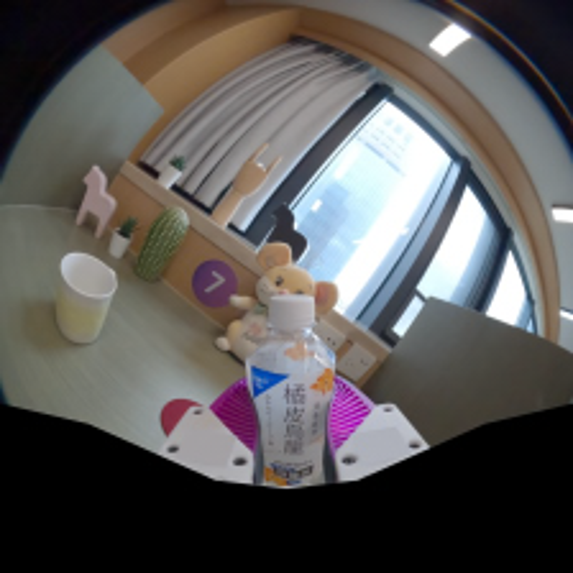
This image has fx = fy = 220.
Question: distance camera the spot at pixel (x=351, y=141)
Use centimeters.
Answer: 105.8

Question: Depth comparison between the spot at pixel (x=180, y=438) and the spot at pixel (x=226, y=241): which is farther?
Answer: spot at pixel (x=226, y=241)

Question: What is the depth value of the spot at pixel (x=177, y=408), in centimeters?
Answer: 22.9

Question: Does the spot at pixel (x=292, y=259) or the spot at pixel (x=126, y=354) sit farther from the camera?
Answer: spot at pixel (x=292, y=259)

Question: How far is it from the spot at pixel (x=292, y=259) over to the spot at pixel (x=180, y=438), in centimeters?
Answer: 53.6

